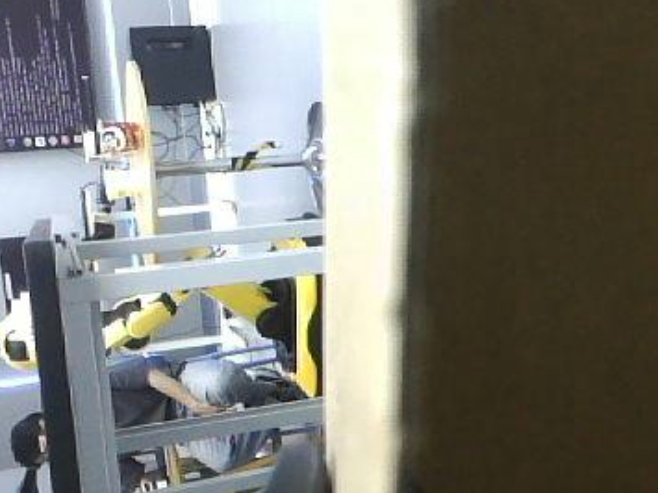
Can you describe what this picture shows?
It is a sideways view of a workspace with a yellow robot arm, a grey metal frame, a seated person and a computer screen, with a large brown surface blocking the right side.
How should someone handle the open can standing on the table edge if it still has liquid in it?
Grip it gently around the middle and keep it upright so nothing spills.
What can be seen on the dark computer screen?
It shows lines of light-coloured text with a row of small icons along one edge.
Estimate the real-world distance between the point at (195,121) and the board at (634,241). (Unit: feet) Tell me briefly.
That's roughly 14.7ft.
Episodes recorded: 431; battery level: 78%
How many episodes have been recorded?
431 episodes have been recorded.
